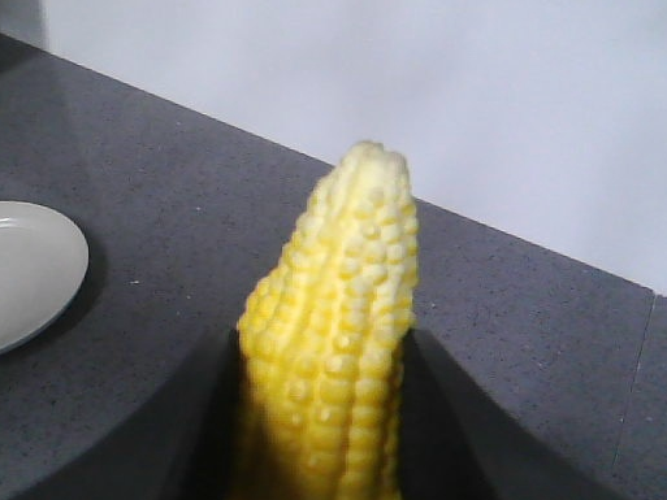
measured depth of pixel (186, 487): 0.069 m
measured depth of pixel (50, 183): 0.712 m
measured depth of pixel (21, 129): 0.782 m
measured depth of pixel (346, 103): 0.693 m
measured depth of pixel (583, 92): 0.553 m
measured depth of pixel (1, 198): 0.693 m
